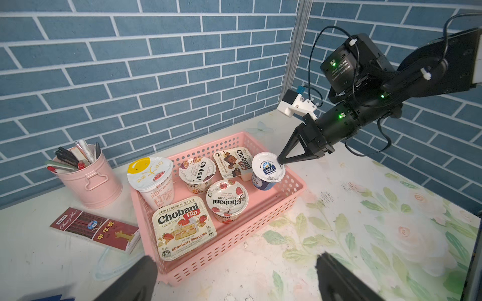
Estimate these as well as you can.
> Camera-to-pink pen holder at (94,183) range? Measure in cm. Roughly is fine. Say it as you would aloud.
thirty-eight centimetres
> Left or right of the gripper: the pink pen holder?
left
